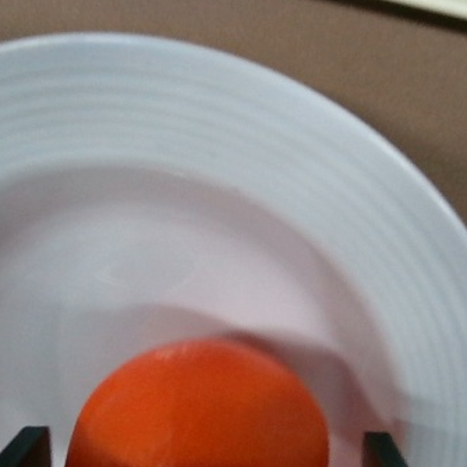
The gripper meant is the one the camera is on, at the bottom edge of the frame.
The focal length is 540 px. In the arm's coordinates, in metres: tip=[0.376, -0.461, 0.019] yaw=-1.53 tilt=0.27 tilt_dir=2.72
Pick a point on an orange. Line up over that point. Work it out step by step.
Orange: at (197, 455)
Spot straight below the gripper: (207, 462)
Offset right in the image ≈ 0.003 m
Offset up in the image ≈ 0.025 m
Image right, in the arm's axes = (cos(yaw), sin(yaw)) = (cos(-1.53), sin(-1.53)) = (0.041, -0.999)
Image up, in the arm's axes = (-sin(yaw), cos(yaw)) = (0.999, 0.041)
Move = offset right × image right + offset up × image up = 0.003 × (0.041, -0.999) + 0.025 × (0.999, 0.041) = (0.025, -0.002) m
Goal = tip + move = (0.376, -0.461) + (0.025, -0.002) = (0.401, -0.463) m
Distance to move = √(0.025² + (-0.002)²) = 0.025 m
Lined up to begin with (within 0.02 m)? 0.025 ≥ 0.02, so no
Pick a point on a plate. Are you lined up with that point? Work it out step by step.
Plate: at (140, 127)
Spot straight below the gripper: (207, 462)
Offset right in the image ≈ -0.011 m
Offset up in the image ≈ 0.100 m
Image right, in the arm's axes = (cos(yaw), sin(yaw)) = (cos(-1.53), sin(-1.53)) = (0.041, -0.999)
Image up, in the arm's axes = (-sin(yaw), cos(yaw)) = (0.999, 0.041)
Move = offset right × image right + offset up × image up = -0.011 × (0.041, -0.999) + 0.100 × (0.999, 0.041) = (0.099, 0.015) m
Goal = tip + move = (0.376, -0.461) + (0.099, 0.015) = (0.475, -0.446) m
Distance to move = √(0.099² + 0.015²) = 0.100 m
Lined up (within 0.02 m)? 0.100 ≥ 0.02, so no
